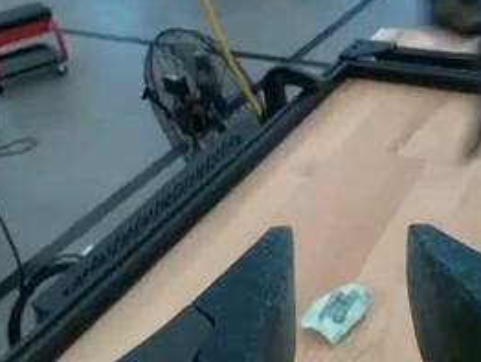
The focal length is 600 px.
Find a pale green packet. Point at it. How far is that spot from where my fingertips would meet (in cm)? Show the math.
Where the fingertips would meet: pixel (346, 244), depth ≈ 11.0 cm
Pale green packet: pixel (336, 311), depth ≈ 42.6 cm
Forward = object depth − fingertip depth = 42.6 − 11.0 = 31.6 cm
Right of the fingertips ≈ 2.3 cm
Down from the fingertips ≈ 10.4 cm
Distance = √(forward² + right² + down²) = √(31.6² + 2.3² + 10.4²) = 33.3 cm
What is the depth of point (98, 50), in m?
3.49
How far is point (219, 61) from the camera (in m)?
1.88
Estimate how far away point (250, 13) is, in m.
3.85
